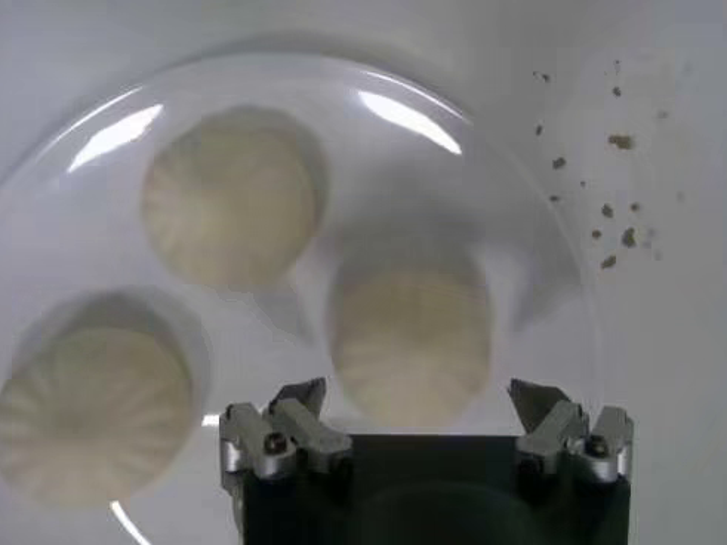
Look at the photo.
Query: Give an estimate of the distance between the adjacent bun located at (x=231, y=203) and the steamed bun located at (x=410, y=344).
a. 0.218 meters
b. 0.117 meters
Result: b.
Query: What depth does the camera see the steamed bun located at (x=410, y=344) at?
a. 0.455 meters
b. 0.808 meters
c. 0.256 meters
Result: c.
Query: So how far away from us is the adjacent bun located at (x=231, y=203) in this picture?
a. 0.442 meters
b. 0.251 meters
c. 0.142 meters
Result: b.
Query: Tell me the distance between the camera and pixel (x=326, y=468).
a. 0.146 meters
b. 0.068 meters
c. 0.031 meters
Result: a.
Query: Is pixel (x=114, y=248) more than 0.41 meters from where the picture was taken?
a. No
b. Yes
Result: a.
Query: Tell me how far into the scene pixel (x=462, y=88) sits, measured from the camera.
a. 0.263 meters
b. 0.120 meters
c. 0.054 meters
Result: a.
Query: If you stretched a string from pixel (x=520, y=34) straight to pixel (x=326, y=468), how long would it be?
a. 0.517 meters
b. 0.246 meters
Result: b.
Query: What's the difference between how far pixel (x=520, y=34) is and how far pixel (x=606, y=473) is from the camera?
a. 0.125 meters
b. 0.272 meters
Result: a.
